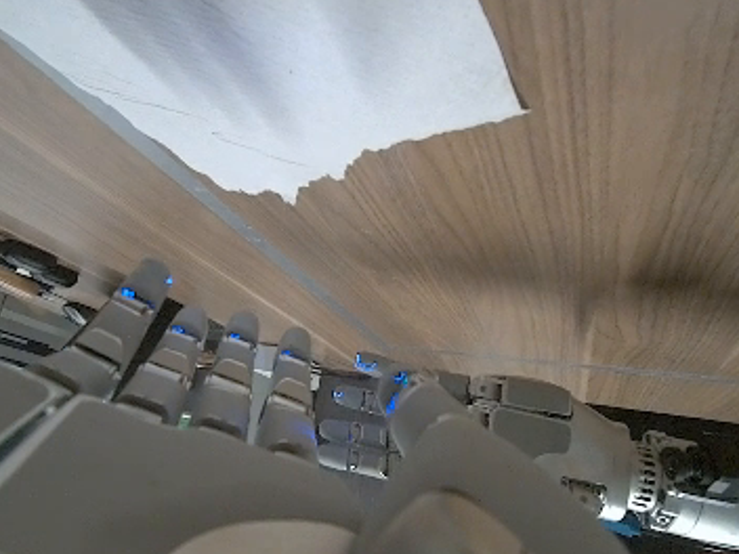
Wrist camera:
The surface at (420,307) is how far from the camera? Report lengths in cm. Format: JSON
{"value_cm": 47.9}
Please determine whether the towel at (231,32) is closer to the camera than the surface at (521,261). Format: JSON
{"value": true}
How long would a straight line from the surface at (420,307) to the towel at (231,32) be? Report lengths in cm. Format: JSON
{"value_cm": 32.8}
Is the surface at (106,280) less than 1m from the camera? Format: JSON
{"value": true}
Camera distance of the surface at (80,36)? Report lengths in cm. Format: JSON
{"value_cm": 20.6}
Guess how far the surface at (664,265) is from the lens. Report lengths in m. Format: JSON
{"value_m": 0.321}
